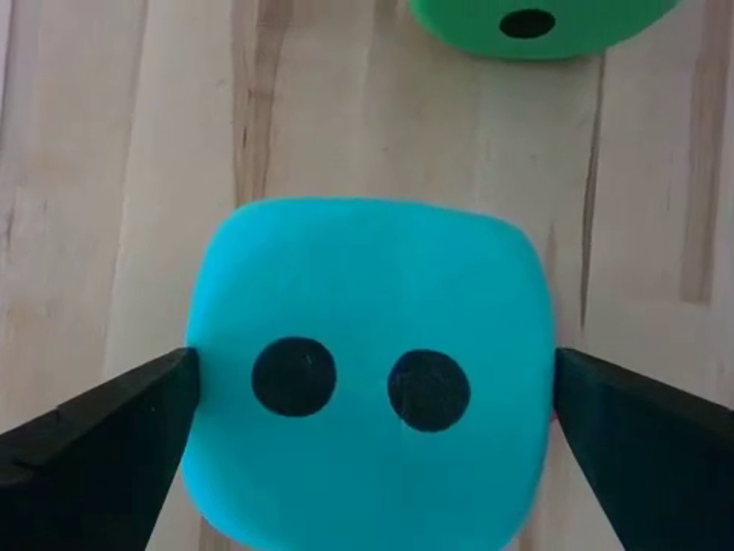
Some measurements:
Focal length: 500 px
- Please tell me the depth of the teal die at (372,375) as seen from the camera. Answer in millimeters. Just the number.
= 105
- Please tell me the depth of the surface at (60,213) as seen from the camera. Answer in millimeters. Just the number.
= 182
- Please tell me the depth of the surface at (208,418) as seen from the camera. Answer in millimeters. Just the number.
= 104
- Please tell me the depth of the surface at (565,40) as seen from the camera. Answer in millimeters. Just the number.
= 170
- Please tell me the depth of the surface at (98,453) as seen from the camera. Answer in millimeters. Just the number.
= 66
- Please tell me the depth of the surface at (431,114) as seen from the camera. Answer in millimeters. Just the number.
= 187
